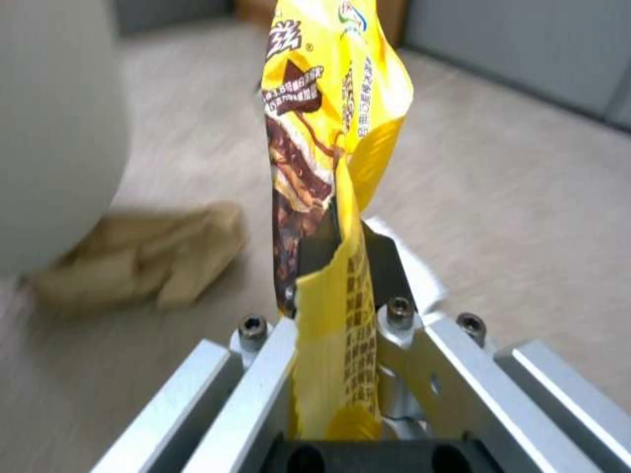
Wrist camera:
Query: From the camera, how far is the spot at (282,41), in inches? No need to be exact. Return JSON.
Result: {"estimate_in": 5}
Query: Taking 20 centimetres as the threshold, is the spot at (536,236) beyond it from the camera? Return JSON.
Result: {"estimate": true}
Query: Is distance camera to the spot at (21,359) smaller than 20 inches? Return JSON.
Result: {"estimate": true}
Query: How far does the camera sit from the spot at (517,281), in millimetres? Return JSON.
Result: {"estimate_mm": 373}
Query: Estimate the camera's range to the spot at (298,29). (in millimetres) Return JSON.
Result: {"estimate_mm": 125}
